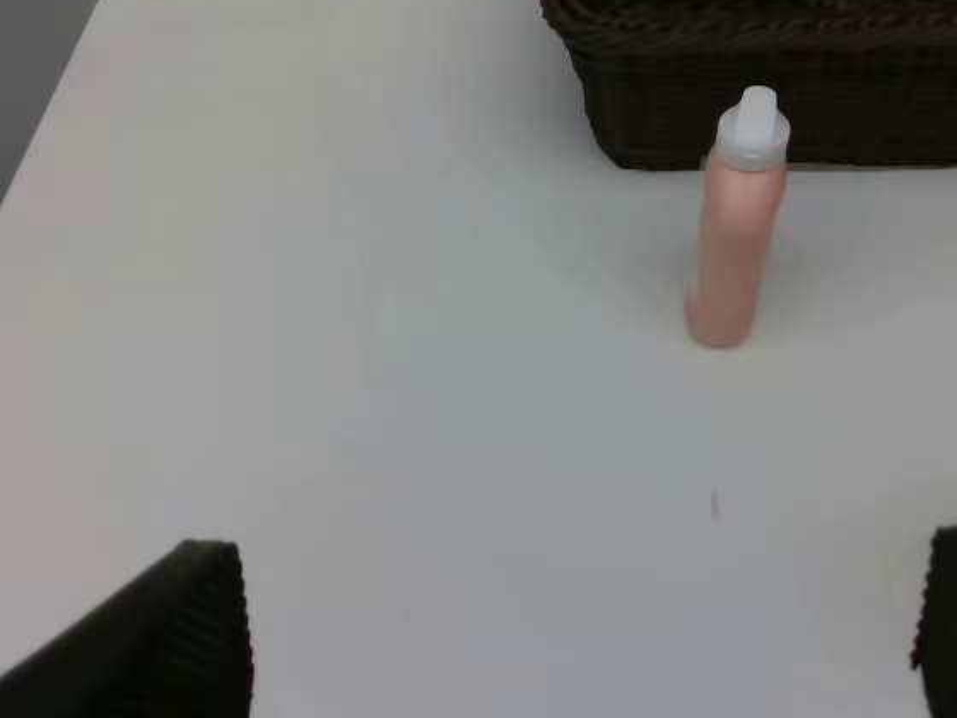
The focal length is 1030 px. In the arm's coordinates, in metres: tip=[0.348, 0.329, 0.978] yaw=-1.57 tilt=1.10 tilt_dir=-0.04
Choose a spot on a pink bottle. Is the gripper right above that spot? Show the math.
Pink bottle: pixel (745, 163)
Spot straight below the gripper: below the image
Error right in the image ~ 0.082 m
Error up in the image ~ 0.238 m
Image right, in the arm's axes = (cos(yaw), sin(yaw)) = (cos(-1.57), sin(-1.57)) = (0.001, -1.000)
Image up, in the arm's axes = (-sin(yaw), cos(yaw)) = (1.000, 0.001)
Move = error right * image right + error up * image up = 0.082 * (0.001, -1.000) + 0.238 * (1.000, 0.001) = (0.238, -0.082) m
Goal = tip + move = (0.348, 0.329) + (0.238, -0.082) = (0.586, 0.247) m
Distance to move = sqrt(0.238**2 + (-0.082)**2) = 0.252 m
Lined up (within 0.02 m)? 0.252 >= 0.02, so no
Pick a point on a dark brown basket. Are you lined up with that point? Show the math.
Dark brown basket: pixel (916, 29)
Spot straight below the gripper: below the image
Error right in the image ~ 0.169 m
Error up in the image ~ 0.330 m
Image right, in the arm's axes = (cos(yaw), sin(yaw)) = (cos(-1.57), sin(-1.57)) = (0.001, -1.000)
Image up, in the arm's axes = (-sin(yaw), cos(yaw)) = (1.000, 0.001)
Move = error right * image right + error up * image up = 0.169 * (0.001, -1.000) + 0.330 * (1.000, 0.001) = (0.330, -0.169) m
Goal = tip + move = (0.348, 0.329) + (0.330, -0.169) = (0.678, 0.160) m
Distance to move = sqrt(0.330**2 + (-0.169)**2) = 0.371 m
Lined up (within 0.02 m)? 0.371 >= 0.02, so no
